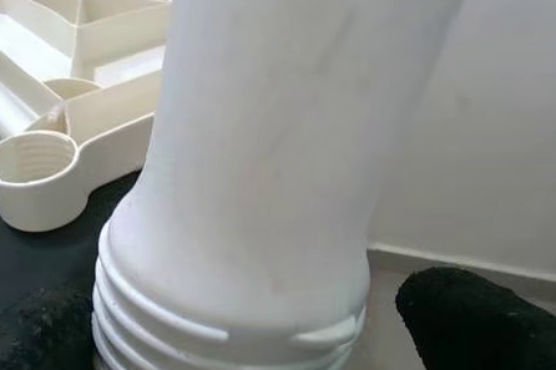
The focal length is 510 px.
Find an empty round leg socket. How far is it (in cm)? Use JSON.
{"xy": [35, 171], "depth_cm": 30.4}
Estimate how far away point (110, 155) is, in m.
0.31
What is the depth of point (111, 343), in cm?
8.3
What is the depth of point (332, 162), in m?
0.07
